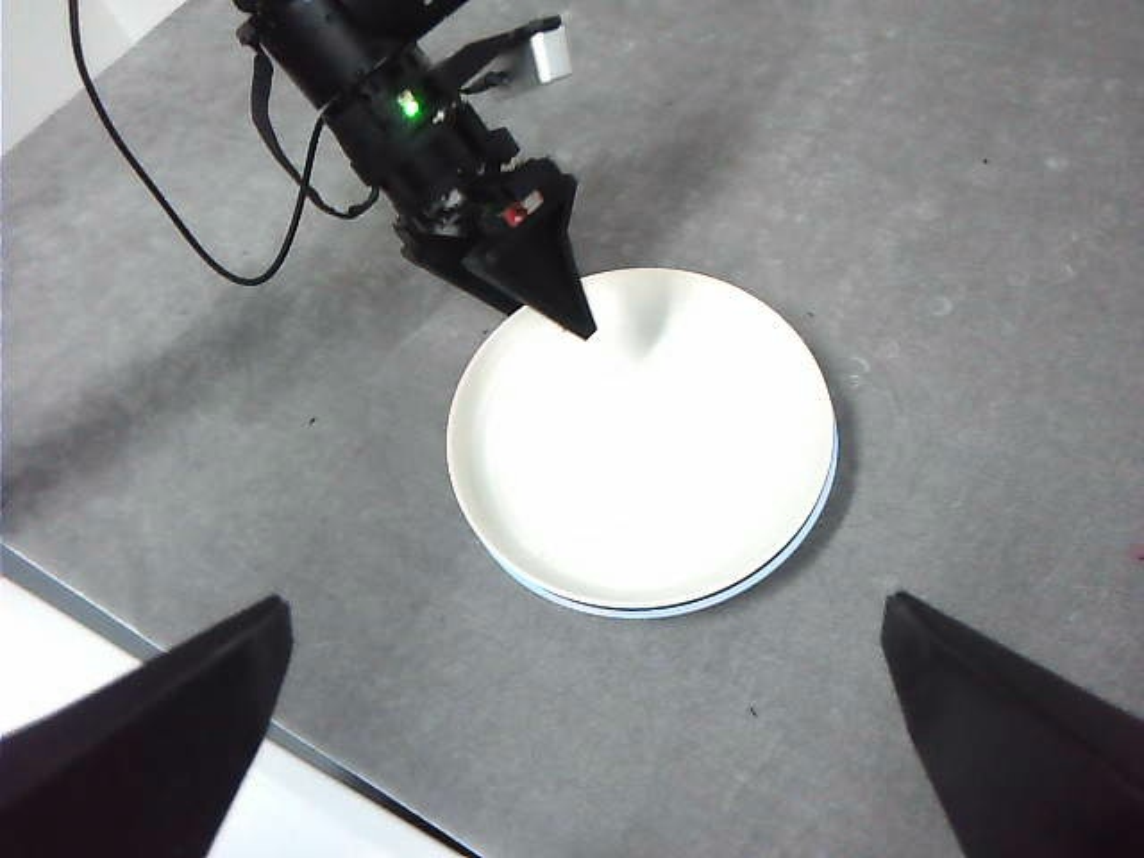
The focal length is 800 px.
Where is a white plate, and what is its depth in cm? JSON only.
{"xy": [640, 469], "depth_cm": 44.1}
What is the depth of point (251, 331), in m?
0.553
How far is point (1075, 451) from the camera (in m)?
0.407
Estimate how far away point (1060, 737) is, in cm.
8.2
